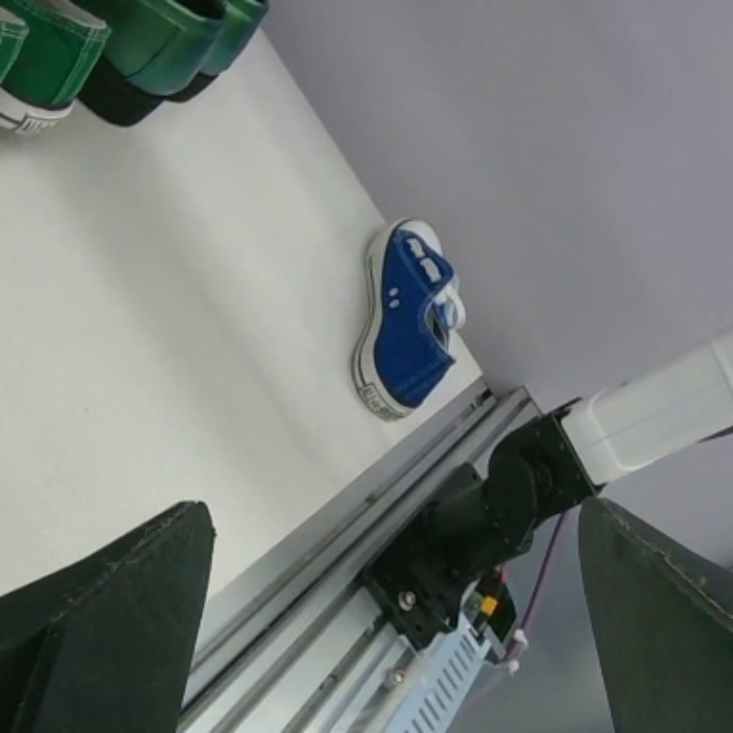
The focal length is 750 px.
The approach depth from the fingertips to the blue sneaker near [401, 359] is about 0.337 m.
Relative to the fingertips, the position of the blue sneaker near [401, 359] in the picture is higher.
